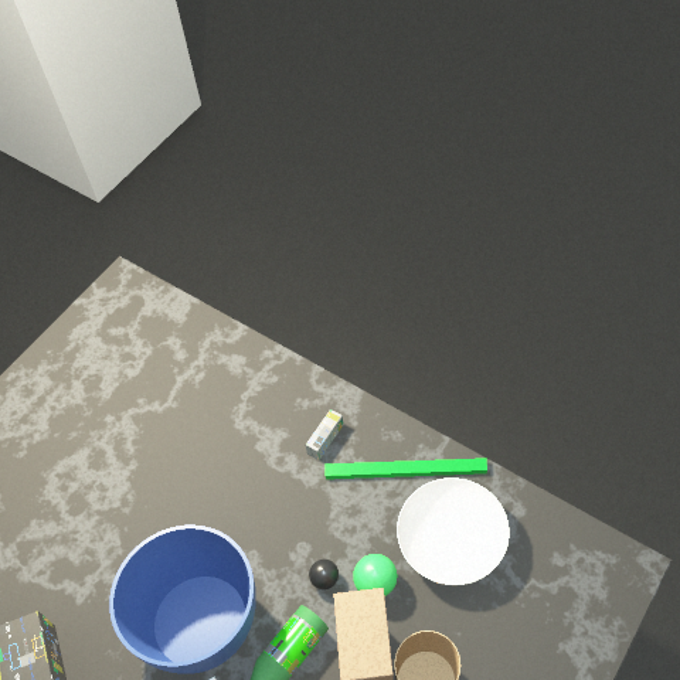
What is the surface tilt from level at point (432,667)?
0°
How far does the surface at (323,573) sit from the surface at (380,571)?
7.7 cm
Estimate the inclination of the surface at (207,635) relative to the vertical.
90°
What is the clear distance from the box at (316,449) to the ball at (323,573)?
15.6 cm
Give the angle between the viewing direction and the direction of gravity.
33°
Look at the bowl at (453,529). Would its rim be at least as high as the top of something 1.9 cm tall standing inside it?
Yes
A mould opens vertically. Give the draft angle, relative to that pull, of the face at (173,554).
10°
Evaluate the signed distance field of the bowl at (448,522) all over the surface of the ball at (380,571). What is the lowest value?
1.7 cm
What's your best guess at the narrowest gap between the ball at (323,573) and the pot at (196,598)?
7.8 cm
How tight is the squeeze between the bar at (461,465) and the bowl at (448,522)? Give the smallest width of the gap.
3.0 cm
